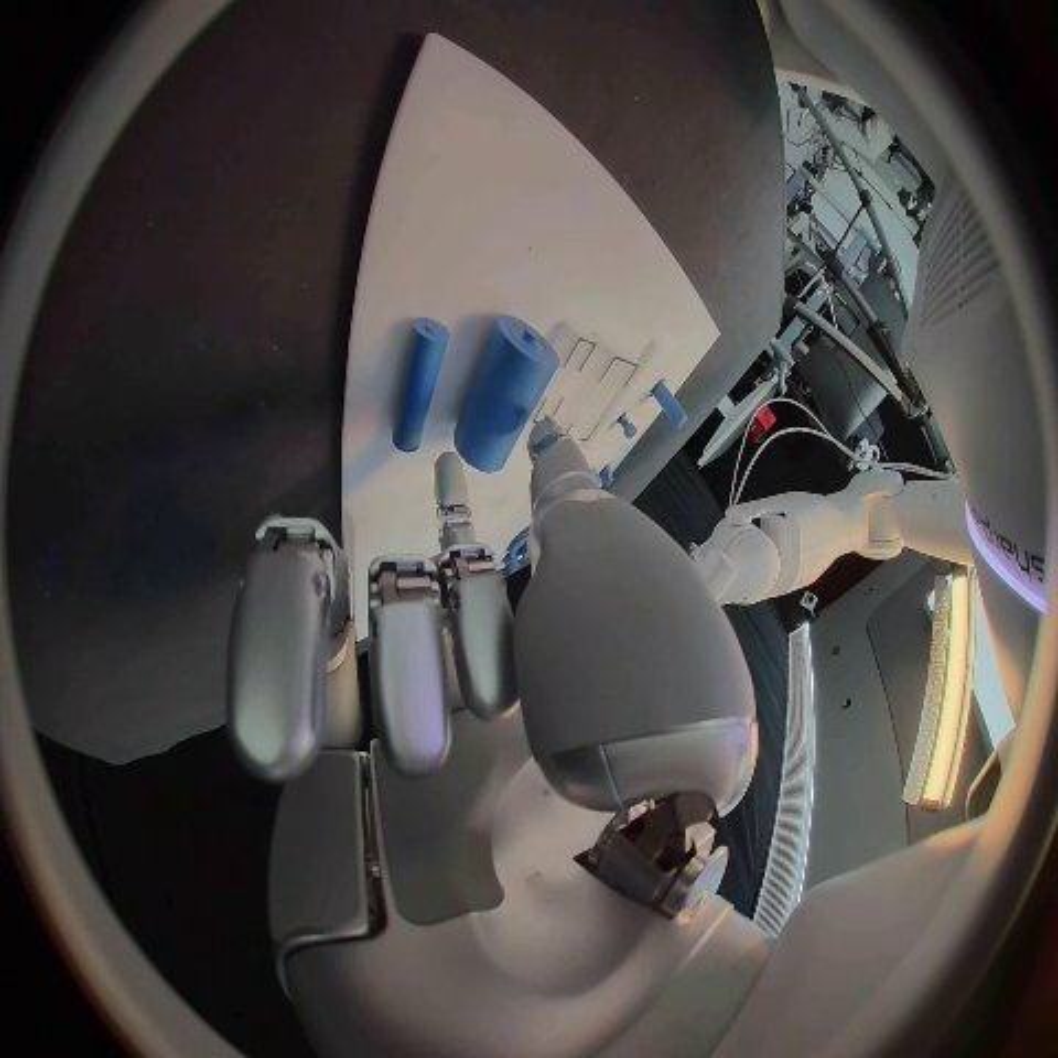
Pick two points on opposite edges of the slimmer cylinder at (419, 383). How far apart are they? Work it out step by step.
Actual size ≈ 4.9 cm
Edges: (405, 451), (433, 319)
Size in the image = sqrt((433 - 405)^2 + (451 - 319)^2) = 135 px
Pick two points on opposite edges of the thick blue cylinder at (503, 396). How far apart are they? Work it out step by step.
Actual size ≈ 3.1 cm
Edges: (470, 380), (532, 411)
Size in the image = sqrt((532 - 470)^2 + (411 - 380)^2) = 69 px
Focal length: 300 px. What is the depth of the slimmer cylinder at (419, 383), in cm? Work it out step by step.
Distance from the camera = focal length * actual size / size in the image = 300 * 4.9 / 135 = 10.9 cm
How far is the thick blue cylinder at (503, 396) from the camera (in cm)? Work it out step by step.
Distance from the camera = focal length * actual size / size in the image = 300 * 3.1 / 69 = 13.5 cm
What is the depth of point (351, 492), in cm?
14.5
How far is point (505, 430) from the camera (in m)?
0.139
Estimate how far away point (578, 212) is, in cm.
10.1
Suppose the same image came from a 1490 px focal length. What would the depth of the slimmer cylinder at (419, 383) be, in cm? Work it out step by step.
Distance from the camera = focal length * actual size / size in the image = 1490 * 4.9 / 135 = 54.1 cm
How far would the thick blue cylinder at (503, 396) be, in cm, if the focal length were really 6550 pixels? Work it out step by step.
Distance from the camera = focal length * actual size / size in the image = 6550 * 3.1 / 69 = 294.3 cm
